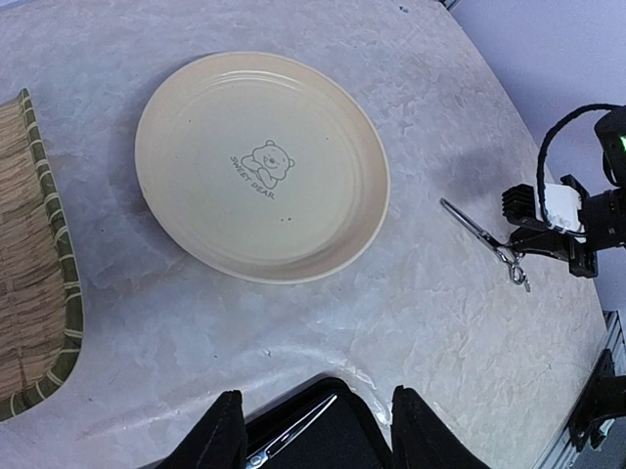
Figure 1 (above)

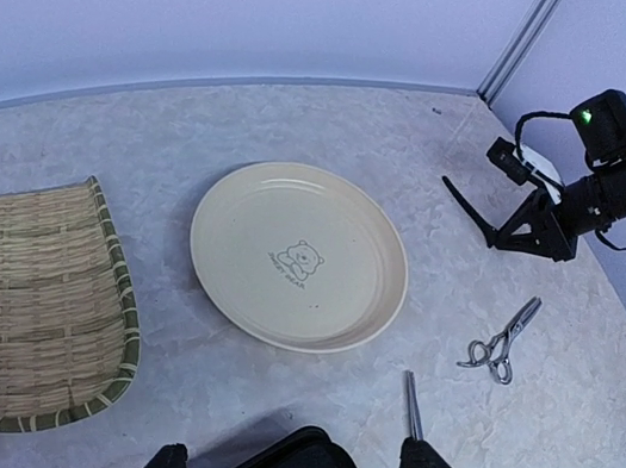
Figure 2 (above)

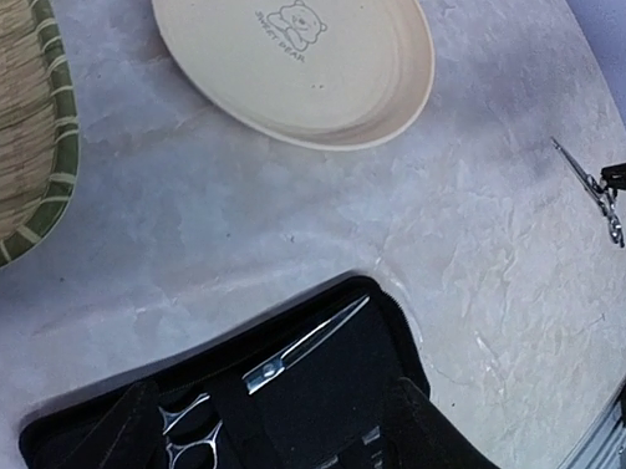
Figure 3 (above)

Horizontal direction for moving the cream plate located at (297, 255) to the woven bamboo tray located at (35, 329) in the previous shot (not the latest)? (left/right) Left.
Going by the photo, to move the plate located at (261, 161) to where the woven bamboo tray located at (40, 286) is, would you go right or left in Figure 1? Left.
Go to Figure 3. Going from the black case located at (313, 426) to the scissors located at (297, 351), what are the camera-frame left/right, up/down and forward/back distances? Left 9 millimetres, up 43 millimetres, forward 7 millimetres.
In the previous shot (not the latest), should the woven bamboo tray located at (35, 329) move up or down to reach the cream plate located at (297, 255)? Up.
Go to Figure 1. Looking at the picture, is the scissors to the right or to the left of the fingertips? Right.
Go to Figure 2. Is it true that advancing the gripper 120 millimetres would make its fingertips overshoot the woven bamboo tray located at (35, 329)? Nope.
